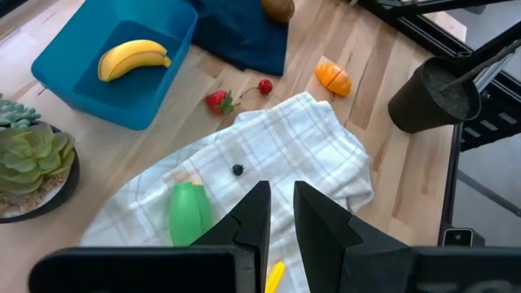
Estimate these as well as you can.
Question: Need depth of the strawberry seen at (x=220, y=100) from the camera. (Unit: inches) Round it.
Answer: It's roughly 15 inches from the lens.

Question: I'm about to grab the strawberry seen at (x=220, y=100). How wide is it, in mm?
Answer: I'd put it at 35 millimetres.

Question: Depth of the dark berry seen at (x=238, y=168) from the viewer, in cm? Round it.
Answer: 34 centimetres from the camera.

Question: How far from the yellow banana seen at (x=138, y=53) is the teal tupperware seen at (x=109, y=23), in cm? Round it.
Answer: The distance is about 8 centimetres.

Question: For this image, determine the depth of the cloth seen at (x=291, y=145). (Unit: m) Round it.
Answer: 0.39 metres from the camera.

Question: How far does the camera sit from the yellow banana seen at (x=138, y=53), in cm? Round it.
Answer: Around 35 centimetres.

